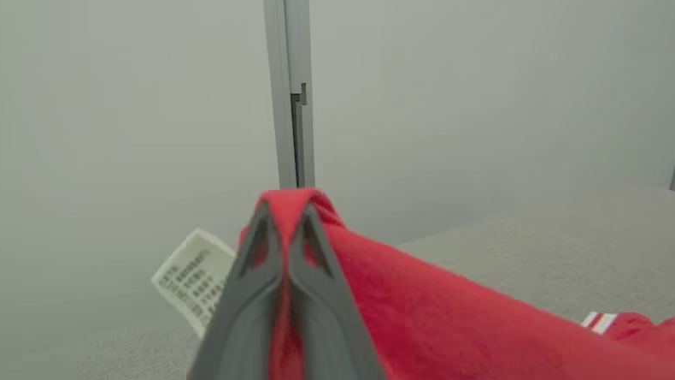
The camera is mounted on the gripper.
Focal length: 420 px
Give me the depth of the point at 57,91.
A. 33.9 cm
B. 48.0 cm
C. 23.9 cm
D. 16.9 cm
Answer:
B. 48.0 cm
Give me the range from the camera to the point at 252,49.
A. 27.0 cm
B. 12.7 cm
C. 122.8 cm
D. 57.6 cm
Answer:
D. 57.6 cm
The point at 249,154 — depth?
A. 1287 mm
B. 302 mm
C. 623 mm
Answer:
C. 623 mm
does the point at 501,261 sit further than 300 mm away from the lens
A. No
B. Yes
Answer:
B. Yes
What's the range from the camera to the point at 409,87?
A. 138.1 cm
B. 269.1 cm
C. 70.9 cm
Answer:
C. 70.9 cm
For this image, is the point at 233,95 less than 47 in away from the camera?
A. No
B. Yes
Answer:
B. Yes
